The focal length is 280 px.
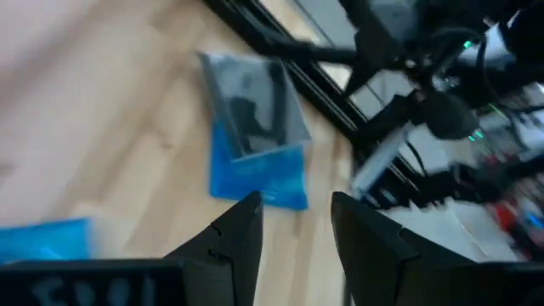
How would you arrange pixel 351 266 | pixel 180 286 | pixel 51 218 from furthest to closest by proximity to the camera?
1. pixel 51 218
2. pixel 351 266
3. pixel 180 286

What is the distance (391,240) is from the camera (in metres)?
0.067

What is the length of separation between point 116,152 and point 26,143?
0.062 metres

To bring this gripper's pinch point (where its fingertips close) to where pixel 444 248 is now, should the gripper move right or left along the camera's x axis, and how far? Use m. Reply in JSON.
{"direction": "right", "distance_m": 0.030}

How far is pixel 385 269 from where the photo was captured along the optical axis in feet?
0.215

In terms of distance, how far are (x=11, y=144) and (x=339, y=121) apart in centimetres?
40.0

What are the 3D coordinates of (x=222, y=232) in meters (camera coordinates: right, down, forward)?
(-0.013, 0.020, 0.070)

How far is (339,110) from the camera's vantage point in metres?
0.448

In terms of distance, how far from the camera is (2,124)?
0.198 meters

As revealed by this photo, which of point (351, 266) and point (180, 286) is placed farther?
point (351, 266)

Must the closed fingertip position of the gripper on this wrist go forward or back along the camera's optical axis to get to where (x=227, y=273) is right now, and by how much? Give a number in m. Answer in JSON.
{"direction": "back", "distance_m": 0.055}

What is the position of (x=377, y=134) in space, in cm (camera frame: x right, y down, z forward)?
(16.5, -3.4, 43.9)

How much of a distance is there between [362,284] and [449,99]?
281 mm

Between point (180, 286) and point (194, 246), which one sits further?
point (194, 246)

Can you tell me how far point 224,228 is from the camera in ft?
0.237

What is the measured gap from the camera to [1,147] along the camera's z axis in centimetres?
19.3

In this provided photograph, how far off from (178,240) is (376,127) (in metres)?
0.332

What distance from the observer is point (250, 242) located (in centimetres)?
7.5

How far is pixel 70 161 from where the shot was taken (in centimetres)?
22.0

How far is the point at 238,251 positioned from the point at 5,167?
223 millimetres

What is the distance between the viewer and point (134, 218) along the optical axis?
23.9cm

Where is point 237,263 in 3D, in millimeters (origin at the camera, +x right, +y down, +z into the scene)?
(-8, 24, 62)

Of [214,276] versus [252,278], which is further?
[252,278]

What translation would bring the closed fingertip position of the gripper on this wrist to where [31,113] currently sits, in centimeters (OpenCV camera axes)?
(-19.9, -5.2, 10.2)

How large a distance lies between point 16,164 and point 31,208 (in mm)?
34

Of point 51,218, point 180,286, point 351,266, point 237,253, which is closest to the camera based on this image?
point 180,286

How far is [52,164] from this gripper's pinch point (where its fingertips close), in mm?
209
